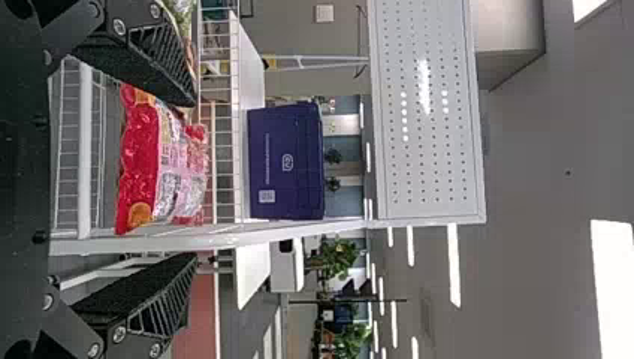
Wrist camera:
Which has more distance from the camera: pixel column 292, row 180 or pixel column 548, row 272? pixel column 548, row 272
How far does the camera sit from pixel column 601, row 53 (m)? 1.81
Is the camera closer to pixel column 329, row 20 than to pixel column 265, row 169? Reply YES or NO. NO
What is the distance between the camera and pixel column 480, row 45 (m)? 2.28
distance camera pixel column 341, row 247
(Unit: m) 7.72
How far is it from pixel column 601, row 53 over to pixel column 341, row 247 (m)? 6.45
